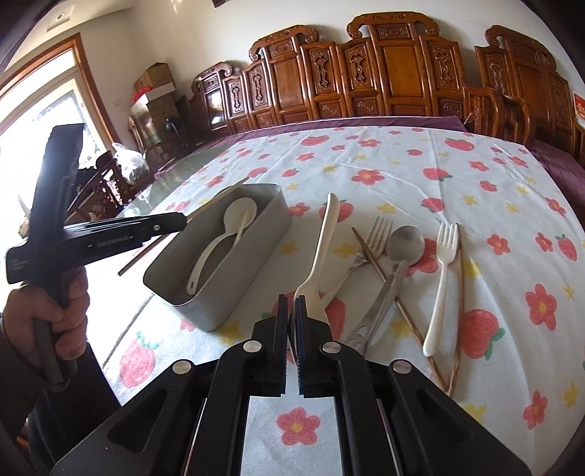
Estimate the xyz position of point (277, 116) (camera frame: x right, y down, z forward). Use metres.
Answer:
(-0.093, -0.872, 1.322)

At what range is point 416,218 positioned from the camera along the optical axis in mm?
256

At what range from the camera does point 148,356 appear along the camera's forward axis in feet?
0.705

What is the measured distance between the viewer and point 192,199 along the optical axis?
51.1 centimetres

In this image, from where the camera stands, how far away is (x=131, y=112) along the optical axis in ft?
4.764

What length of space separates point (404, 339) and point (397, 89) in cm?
123.8

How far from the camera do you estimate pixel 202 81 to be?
4.614ft

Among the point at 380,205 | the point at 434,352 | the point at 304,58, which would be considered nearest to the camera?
the point at 434,352

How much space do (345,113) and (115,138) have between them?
6.791 feet

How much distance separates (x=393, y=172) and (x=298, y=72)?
47.16 inches

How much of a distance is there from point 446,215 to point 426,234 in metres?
0.051

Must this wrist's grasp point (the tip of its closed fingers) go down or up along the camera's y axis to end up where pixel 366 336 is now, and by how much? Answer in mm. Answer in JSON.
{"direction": "down", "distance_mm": 39}

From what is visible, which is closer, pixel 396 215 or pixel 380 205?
pixel 396 215

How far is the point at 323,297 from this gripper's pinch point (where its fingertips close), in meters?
0.093

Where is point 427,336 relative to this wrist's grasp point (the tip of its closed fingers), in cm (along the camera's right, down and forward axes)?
(11.0, 3.6, 2.0)

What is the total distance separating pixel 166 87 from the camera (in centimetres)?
142.0

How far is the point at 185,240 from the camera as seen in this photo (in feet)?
0.986

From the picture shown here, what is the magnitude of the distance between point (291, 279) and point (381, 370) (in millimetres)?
181

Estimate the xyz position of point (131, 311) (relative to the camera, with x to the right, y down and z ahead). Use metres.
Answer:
(-0.252, 0.102, 0.281)

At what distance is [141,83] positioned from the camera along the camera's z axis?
1.383 m

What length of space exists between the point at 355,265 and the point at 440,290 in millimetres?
95

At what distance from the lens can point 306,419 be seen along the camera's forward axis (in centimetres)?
13.8

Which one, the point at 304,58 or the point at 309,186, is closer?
the point at 309,186

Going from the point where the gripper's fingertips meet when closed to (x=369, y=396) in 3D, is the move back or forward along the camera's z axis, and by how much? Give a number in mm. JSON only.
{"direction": "back", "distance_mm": 76}

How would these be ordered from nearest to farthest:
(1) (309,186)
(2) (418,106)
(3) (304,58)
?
(1) (309,186), (2) (418,106), (3) (304,58)

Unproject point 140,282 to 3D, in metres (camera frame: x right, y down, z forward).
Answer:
(-0.265, 0.062, 0.329)
